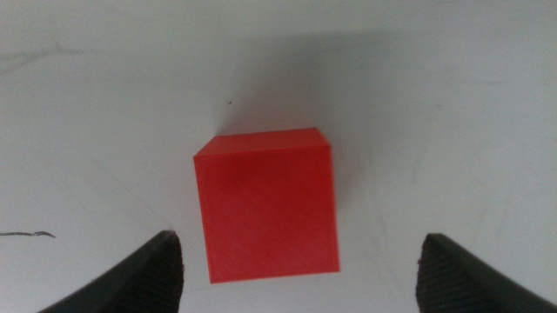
Prompt: How far off is the short dark squiggle at pixel (21, 234) from whoever took this picture? (Unit: centimetres) Format: JSON
Response: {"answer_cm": 18.7}

Prompt: What depth does the camera see the red cube at pixel (265, 204) at? (Unit: centimetres) Format: JSON
Response: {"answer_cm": 14.0}

Prompt: How far is the red cube at pixel (265, 204) to the short dark squiggle at pixel (21, 234)? (Unit: centimetres) Format: JSON
Response: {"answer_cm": 12.7}

Prompt: dist the spot at pixel (157, 52) to the spot at pixel (499, 276)? (Unit: centimetres) Format: JSON
Response: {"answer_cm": 15.2}

Prompt: Work out how far the spot at pixel (257, 219) is from the camera's viewpoint. (Unit: centimetres) Format: JSON
Response: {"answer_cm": 14.1}

Prompt: What distance is the spot at pixel (499, 276) from the camera at? (Unit: centimetres) Format: JSON
Response: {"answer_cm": 9.1}

Prompt: depth from camera for the spot at pixel (333, 56)
(Unit: centimetres) Format: JSON
Response: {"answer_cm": 17.6}

